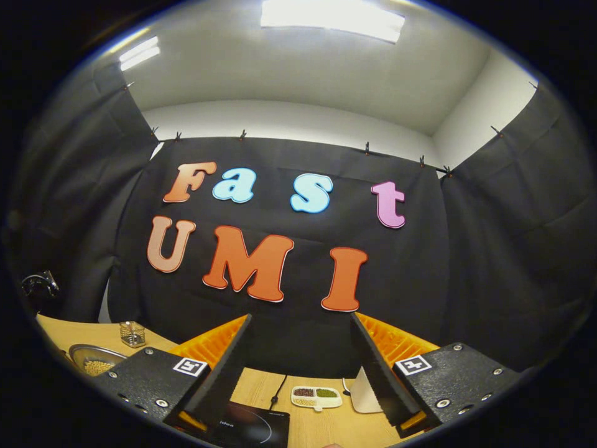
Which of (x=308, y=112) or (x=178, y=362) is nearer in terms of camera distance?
(x=178, y=362)

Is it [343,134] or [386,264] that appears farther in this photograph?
[343,134]

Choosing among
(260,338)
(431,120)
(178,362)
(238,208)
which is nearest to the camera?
(178,362)

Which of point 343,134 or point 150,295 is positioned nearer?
point 150,295

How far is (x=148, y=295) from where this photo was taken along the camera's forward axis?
684mm

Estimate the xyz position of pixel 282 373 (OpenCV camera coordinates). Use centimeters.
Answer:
(-5.9, 61.1, 55.5)

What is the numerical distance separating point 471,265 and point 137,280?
1.528 meters

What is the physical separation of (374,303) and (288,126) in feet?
6.024

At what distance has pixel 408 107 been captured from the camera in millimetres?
1590

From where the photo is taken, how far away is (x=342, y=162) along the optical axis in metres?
0.885

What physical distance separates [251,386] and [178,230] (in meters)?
0.744

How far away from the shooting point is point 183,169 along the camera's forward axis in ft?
2.917

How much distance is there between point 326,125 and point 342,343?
200.1 cm

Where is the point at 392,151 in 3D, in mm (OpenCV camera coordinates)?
(899, -813, 1723)

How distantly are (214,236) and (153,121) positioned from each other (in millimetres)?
2546

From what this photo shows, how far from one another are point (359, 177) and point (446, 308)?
76.5 cm

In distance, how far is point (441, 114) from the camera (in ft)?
4.848

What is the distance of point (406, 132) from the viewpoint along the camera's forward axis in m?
1.845

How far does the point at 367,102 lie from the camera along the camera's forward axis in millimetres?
1726

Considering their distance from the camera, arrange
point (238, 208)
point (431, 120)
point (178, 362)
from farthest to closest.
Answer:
point (431, 120) > point (238, 208) > point (178, 362)

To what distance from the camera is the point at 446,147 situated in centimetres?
158.9

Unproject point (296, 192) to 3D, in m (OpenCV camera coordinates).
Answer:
(-0.005, -0.143, 0.805)

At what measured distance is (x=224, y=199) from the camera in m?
0.811
